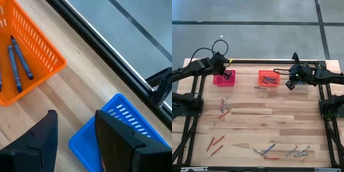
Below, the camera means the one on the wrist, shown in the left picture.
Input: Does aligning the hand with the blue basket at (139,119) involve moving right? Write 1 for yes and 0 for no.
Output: 1
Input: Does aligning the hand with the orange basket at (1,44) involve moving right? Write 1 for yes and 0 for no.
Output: 0
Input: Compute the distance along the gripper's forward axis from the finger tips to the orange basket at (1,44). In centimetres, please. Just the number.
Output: 19.9
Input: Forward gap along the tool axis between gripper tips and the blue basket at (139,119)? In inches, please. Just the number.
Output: 4.6
